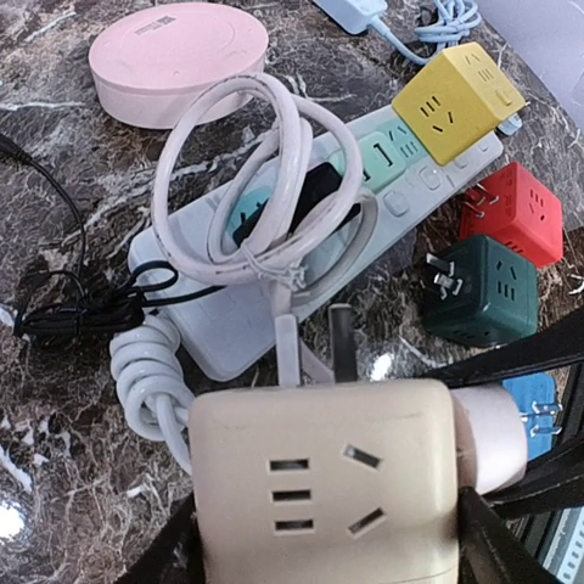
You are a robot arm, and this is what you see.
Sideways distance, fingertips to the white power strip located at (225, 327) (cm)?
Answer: 5.0 centimeters left to line up with the white power strip located at (225, 327).
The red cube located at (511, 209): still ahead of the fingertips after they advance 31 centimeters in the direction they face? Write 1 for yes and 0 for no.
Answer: 0
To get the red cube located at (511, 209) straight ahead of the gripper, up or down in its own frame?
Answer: To aim directly at the red cube located at (511, 209), the end effector must shift, in its own frame, up.
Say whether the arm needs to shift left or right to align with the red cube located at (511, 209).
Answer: I'd say right.
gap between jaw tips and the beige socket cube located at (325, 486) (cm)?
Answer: About 2.5 centimeters from the beige socket cube located at (325, 486).
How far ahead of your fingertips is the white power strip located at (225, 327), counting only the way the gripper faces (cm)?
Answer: Roughly 9.5 centimeters.
